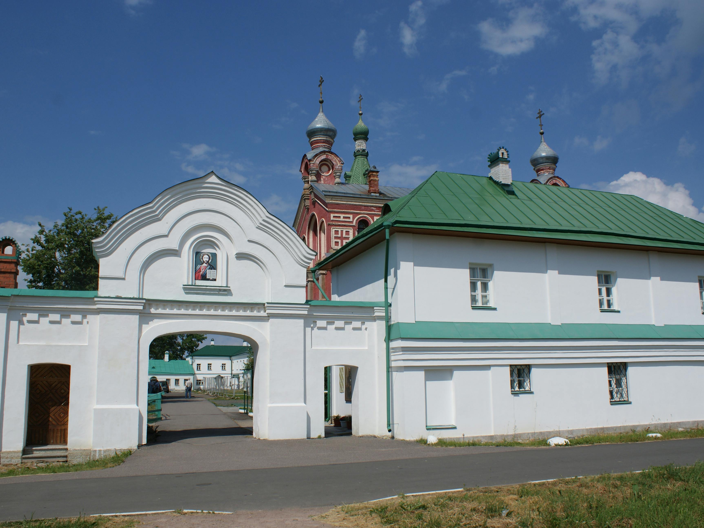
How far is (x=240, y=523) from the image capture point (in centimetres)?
661

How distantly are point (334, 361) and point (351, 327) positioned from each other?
0.98 metres

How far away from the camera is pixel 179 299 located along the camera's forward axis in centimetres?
1397

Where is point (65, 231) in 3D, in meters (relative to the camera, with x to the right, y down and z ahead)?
(-16.38, -1.88, 33.99)

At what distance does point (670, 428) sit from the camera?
17305 millimetres

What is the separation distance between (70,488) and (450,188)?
13.1 metres

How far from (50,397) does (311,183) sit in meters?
20.4

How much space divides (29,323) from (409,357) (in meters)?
8.60

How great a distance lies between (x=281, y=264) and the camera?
15.0 meters

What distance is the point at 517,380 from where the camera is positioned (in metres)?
15.9

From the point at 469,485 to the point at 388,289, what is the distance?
24.9ft

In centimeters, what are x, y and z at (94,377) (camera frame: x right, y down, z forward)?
(-560, 248, 1297)

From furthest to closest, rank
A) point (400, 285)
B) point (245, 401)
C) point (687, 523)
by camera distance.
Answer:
1. point (245, 401)
2. point (400, 285)
3. point (687, 523)

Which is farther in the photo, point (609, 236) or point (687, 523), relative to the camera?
point (609, 236)

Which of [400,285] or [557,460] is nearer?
[557,460]

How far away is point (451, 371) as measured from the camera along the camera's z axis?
49.6 feet

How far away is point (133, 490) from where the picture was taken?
8529mm

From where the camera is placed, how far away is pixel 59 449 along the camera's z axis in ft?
41.5

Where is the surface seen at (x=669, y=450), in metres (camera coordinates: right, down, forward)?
(6.59, 3.86, 12.55)

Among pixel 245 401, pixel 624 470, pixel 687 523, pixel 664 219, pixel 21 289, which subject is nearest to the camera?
pixel 687 523

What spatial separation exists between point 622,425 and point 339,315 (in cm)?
846

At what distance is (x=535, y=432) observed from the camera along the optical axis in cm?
1549

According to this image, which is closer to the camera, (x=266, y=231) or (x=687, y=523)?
(x=687, y=523)
